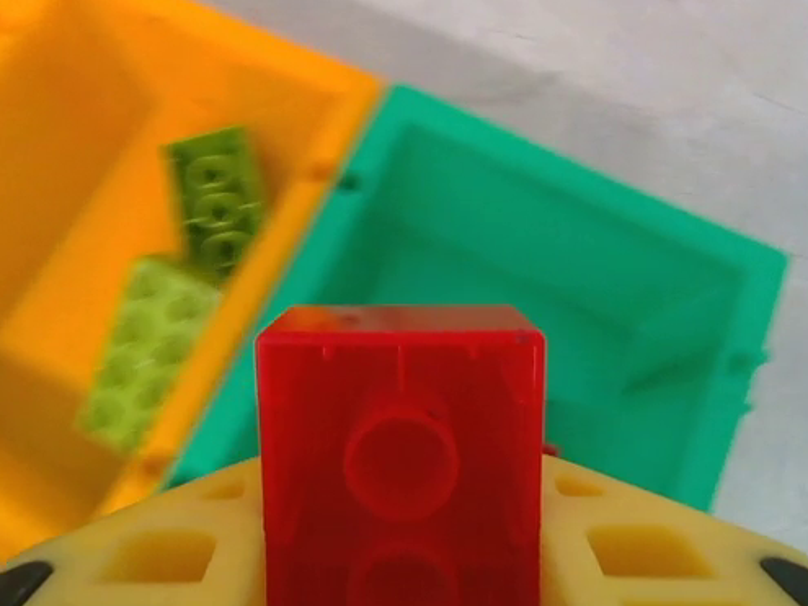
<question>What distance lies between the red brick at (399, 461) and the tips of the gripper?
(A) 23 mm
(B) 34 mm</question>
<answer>B</answer>
